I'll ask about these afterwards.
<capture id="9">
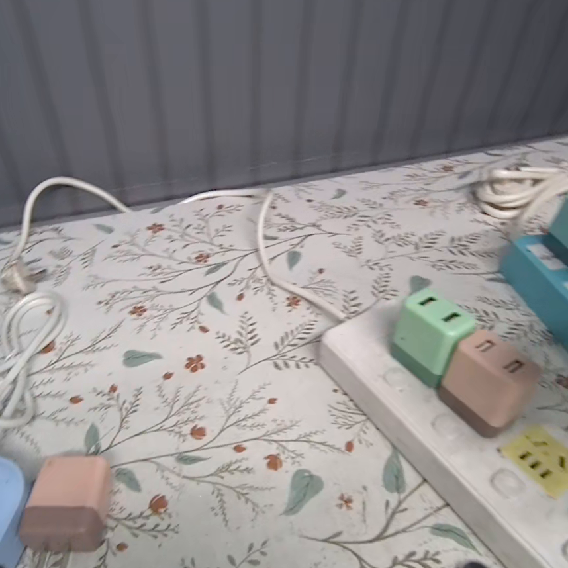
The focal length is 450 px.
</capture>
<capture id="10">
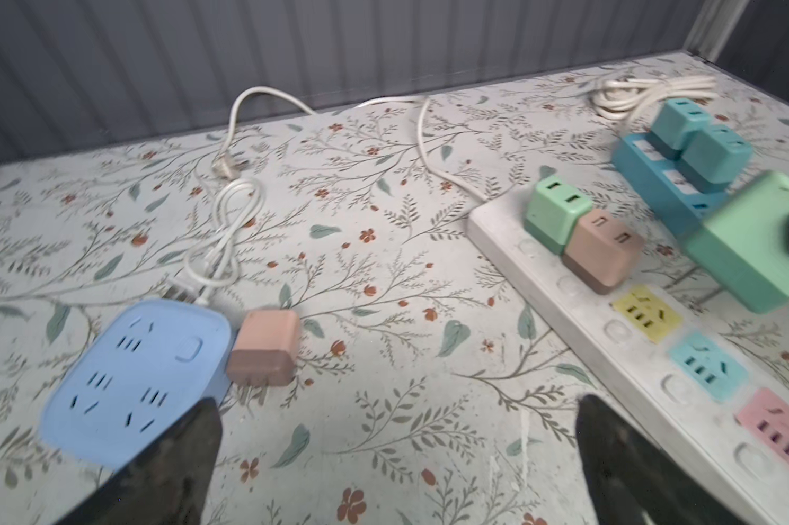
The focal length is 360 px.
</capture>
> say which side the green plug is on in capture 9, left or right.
right
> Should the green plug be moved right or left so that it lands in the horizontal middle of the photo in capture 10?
left
